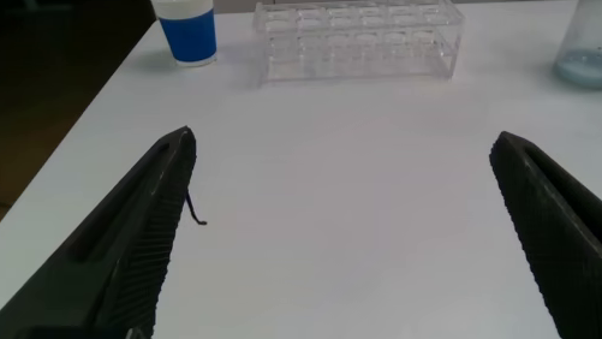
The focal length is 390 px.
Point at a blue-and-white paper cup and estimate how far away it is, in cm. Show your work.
Position in the image: (186, 13)
Edges: (161, 25), (213, 22)
Size in the image = sqrt((213 - 161)^2 + (25 - 22)^2) = 52 px
True size ≈ 6.6 cm
Depth = focal length * true size / size in the image = 390 * 6.6 / 52 = 49.5 cm
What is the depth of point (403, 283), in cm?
26.9
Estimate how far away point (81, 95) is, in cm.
200.1
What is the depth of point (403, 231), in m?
0.302
